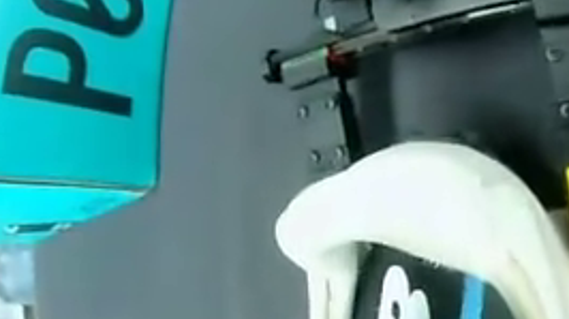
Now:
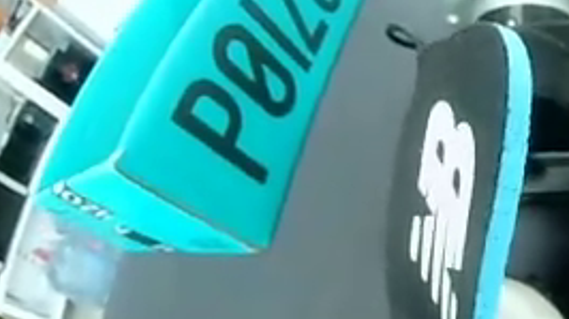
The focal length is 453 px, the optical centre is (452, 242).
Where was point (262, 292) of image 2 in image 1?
[165, 236]
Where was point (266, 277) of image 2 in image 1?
[165, 217]
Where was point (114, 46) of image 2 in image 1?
out of view
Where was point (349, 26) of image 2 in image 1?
out of view
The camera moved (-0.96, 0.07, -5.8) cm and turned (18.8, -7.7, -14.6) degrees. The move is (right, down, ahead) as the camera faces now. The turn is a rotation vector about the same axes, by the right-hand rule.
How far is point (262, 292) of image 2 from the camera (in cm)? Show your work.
In image 1: (165, 236)
Lens distortion: too large to triangulate
Depth by eye: about 34.2 cm
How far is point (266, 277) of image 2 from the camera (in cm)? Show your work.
In image 1: (165, 217)
Lens distortion: too large to triangulate
Depth by eye: about 34.7 cm
